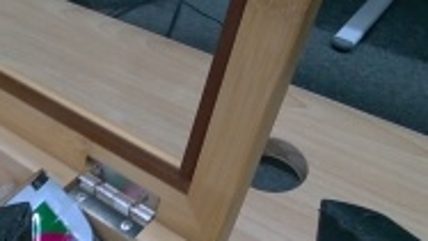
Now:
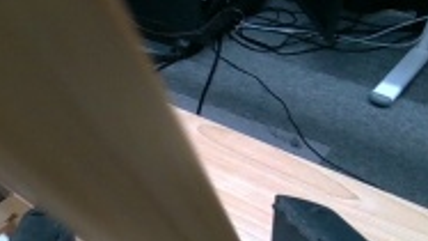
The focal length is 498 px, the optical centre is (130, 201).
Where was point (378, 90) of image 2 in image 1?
[341, 35]
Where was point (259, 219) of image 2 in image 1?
hidden
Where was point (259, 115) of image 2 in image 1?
hidden
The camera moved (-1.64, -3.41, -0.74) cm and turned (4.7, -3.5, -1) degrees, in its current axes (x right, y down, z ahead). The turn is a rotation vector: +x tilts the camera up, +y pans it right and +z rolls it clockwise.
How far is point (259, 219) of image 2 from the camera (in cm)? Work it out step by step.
Match in image 1: hidden, so can't triangulate
Estimated depth ≈ 34.8 cm
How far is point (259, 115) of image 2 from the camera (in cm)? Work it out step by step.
Match in image 1: hidden, so can't triangulate
Estimated depth ≈ 152.5 cm
